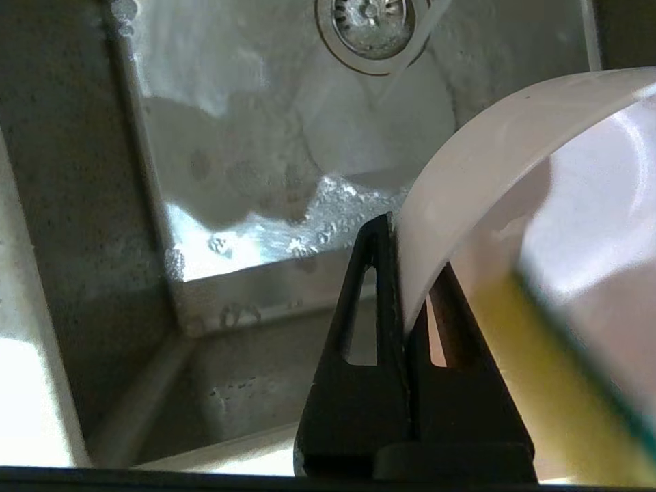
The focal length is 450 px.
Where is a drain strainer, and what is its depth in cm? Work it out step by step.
Position in the image: (366, 26)
Endpoints: (322, 37), (411, 37)
Size in the image = 411 − 322 = 89 px
Physical size ≈ 9.0 cm
Depth = focal length × physical size / size in the image = 450 × 9.0 / 89 = 45.5 cm
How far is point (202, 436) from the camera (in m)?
0.227
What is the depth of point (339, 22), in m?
0.431
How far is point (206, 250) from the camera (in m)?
0.406
